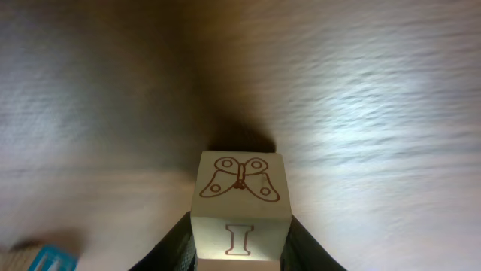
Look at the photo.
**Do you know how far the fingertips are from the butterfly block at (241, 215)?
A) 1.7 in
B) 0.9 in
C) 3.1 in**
B

